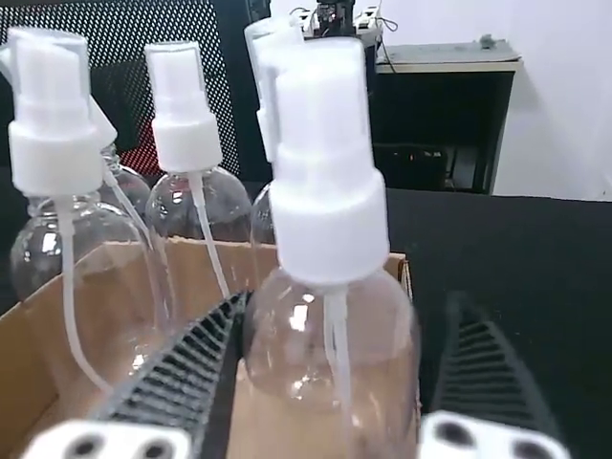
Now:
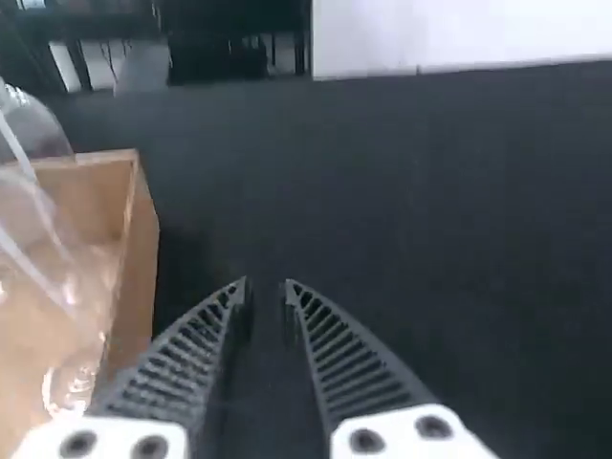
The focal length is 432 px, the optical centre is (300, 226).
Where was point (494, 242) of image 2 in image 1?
out of view
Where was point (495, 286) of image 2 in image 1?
out of view
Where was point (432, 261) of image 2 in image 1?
out of view
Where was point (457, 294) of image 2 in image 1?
out of view
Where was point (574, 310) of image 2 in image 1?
out of view
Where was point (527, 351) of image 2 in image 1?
out of view
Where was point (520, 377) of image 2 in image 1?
out of view
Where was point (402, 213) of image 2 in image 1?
out of view
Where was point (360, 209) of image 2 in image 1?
out of view
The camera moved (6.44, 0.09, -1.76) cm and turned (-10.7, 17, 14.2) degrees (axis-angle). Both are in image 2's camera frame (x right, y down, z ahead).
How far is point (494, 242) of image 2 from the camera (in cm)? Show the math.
Same point in image 1: out of view, so can't triangulate
Depth by eye ≈ 25.6 cm
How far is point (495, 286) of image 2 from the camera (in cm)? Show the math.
Same point in image 1: out of view, so can't triangulate
Depth by eye ≈ 23.4 cm
